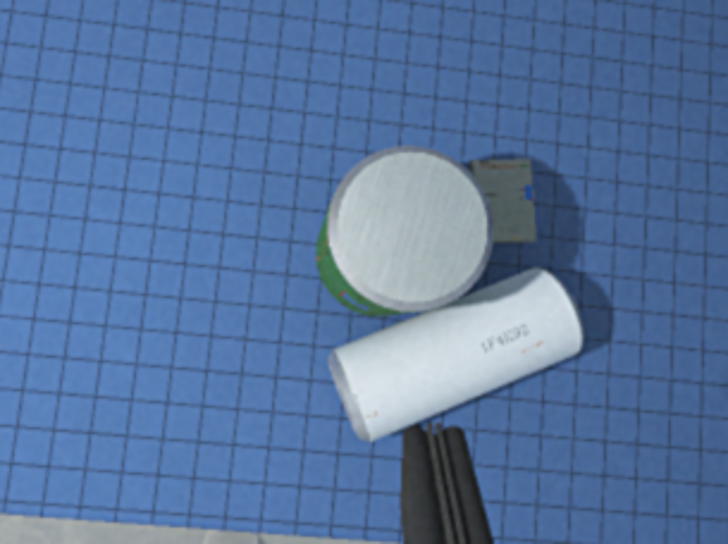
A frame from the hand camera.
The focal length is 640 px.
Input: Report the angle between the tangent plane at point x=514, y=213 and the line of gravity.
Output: 90 deg
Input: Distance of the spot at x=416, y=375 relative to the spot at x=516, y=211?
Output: 12.9 cm
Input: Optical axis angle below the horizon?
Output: 81 deg
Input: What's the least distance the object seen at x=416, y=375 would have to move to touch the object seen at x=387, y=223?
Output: 0.4 cm
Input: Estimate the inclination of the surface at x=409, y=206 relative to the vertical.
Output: 90 deg
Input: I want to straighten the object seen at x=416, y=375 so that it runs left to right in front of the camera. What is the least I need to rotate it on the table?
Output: 22 deg
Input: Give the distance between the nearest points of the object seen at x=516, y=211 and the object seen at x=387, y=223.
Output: 2.3 cm
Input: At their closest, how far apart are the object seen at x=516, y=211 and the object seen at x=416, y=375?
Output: 2.2 cm
